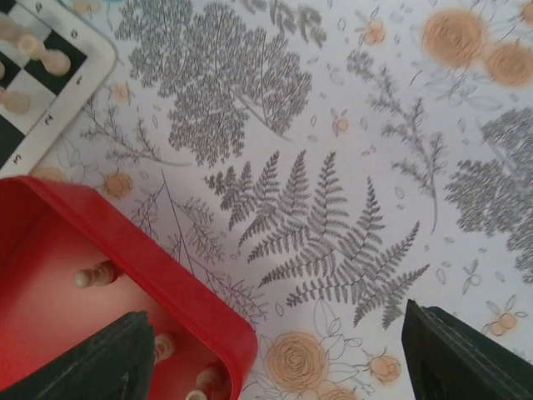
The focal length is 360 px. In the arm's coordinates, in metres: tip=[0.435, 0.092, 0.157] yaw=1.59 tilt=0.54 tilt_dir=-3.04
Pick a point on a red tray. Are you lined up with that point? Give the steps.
Red tray: at (10, 314)
Spot straight below the gripper: (299, 275)
Gap right in the image ≈ -0.210 m
Gap up in the image ≈ -0.030 m
Image right, in the arm's axes = (cos(yaw), sin(yaw)) = (cos(1.59), sin(1.59)) = (-0.019, 1.000)
Image up, in the arm's axes = (-sin(yaw), cos(yaw)) = (-1.000, -0.019)
Move = gap right · image right + gap up · image up = -0.210 · (-0.019, 1.000) + (-0.030) · (-1.000, -0.019) = (0.034, -0.209) m
Target = tip + move = (0.435, 0.092) + (0.034, -0.209) = (0.469, -0.117) m
Length of the move = √(0.034² + (-0.209)²) = 0.212 m
Lined up (within 0.02 m)? 0.212 ≥ 0.02, so no
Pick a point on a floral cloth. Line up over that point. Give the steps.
Floral cloth: at (363, 153)
Spot straight below the gripper: (299, 275)
Gap right in the image ≈ 0.044 m
Gap up in the image ≈ 0.080 m
Image right, in the arm's axes = (cos(yaw), sin(yaw)) = (cos(1.59), sin(1.59)) = (-0.019, 1.000)
Image up, in the arm's axes = (-sin(yaw), cos(yaw)) = (-1.000, -0.019)
Move = gap right · image right + gap up · image up = 0.044 · (-0.019, 1.000) + 0.080 · (-1.000, -0.019) = (-0.081, 0.042) m
Target = tip + move = (0.435, 0.092) + (-0.081, 0.042) = (0.354, 0.134) m
Length of the move = √((-0.081)² + 0.042²) = 0.091 m
Lined up before moving (within 0.02 m)? 0.091 ≥ 0.02, so no
